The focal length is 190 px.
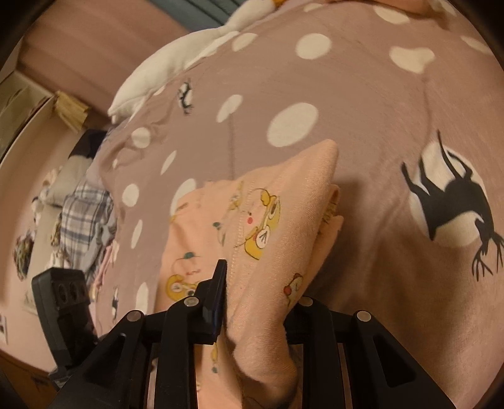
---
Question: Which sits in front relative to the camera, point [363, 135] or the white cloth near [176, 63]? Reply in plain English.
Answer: Comparing point [363, 135] and the white cloth near [176, 63], the smaller distance from the camera belongs to point [363, 135].

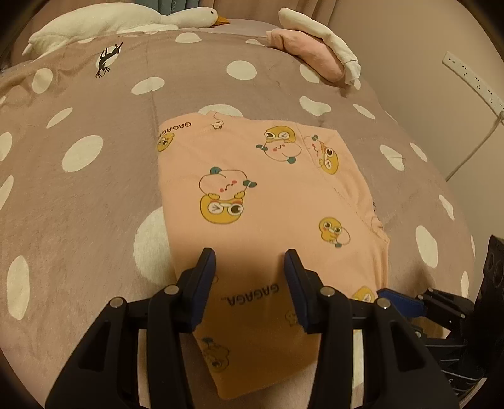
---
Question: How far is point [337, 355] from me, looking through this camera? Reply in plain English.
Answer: Point [337, 355] is at a depth of 1.7 in.

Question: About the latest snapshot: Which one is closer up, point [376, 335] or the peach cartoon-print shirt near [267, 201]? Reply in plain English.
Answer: The nearer to the camera, of point [376, 335] and the peach cartoon-print shirt near [267, 201], is point [376, 335].

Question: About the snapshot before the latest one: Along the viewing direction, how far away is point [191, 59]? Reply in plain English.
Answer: Seen from the camera, point [191, 59] lies at a depth of 17.3 in.

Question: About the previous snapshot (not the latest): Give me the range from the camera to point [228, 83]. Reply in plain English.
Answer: Judging by eye, point [228, 83] is 12.6 in from the camera.

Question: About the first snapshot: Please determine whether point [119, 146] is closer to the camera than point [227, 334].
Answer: no

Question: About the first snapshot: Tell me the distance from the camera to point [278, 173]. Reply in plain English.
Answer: The range from the camera to point [278, 173] is 4.3 in.

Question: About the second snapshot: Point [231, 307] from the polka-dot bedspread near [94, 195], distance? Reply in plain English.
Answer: The real-world distance between point [231, 307] and the polka-dot bedspread near [94, 195] is approximately 6.4 in.

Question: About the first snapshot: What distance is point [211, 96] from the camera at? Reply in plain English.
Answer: Measured from the camera, point [211, 96] is 13.7 in away.

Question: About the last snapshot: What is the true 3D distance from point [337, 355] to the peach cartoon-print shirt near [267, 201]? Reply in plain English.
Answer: The vector from point [337, 355] to the peach cartoon-print shirt near [267, 201] has a length of 4.5 in.

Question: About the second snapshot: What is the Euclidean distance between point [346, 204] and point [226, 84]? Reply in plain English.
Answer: The 3D distance between point [346, 204] and point [226, 84] comes to 11.7 in.

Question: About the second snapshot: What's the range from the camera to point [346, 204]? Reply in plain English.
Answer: The z-distance from the camera to point [346, 204] is 6.2 in.

